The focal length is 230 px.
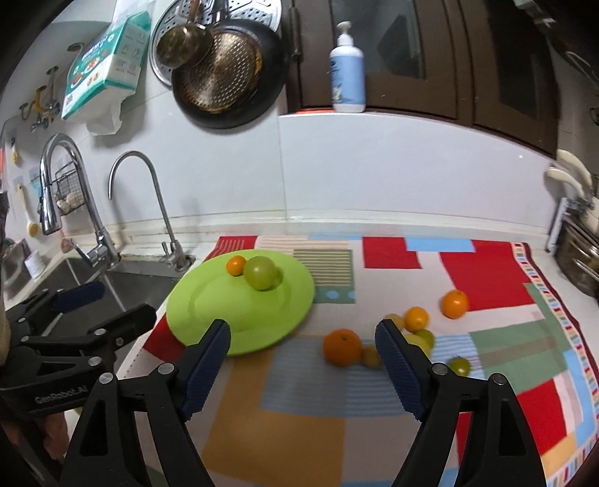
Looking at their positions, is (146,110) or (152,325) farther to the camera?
(146,110)

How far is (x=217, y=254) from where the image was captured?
0.425m

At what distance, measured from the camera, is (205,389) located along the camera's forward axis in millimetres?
75

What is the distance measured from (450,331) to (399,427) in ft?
0.485

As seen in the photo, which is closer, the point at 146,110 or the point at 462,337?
the point at 462,337

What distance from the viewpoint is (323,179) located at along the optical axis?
0.409m

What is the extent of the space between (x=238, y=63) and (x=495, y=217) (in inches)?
23.56

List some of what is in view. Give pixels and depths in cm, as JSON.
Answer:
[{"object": "lone orange", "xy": [454, 303], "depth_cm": 25.4}, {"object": "large orange", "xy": [342, 346], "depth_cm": 22.0}, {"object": "patterned mat", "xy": [486, 269], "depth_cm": 33.3}]

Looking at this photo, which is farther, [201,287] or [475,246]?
[475,246]

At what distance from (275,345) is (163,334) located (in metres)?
0.158

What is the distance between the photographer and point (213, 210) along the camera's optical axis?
0.473m

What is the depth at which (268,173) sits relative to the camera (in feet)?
1.362

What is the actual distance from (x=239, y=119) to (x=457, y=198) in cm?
44.5

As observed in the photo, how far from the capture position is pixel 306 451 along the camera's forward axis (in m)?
0.152

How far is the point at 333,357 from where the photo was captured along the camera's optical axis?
0.727 feet

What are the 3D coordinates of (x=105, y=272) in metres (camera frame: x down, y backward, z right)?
(0.041, -0.458, -0.539)

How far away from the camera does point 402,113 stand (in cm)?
36.2

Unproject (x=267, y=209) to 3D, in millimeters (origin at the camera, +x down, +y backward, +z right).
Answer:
(-99, -458, -72)
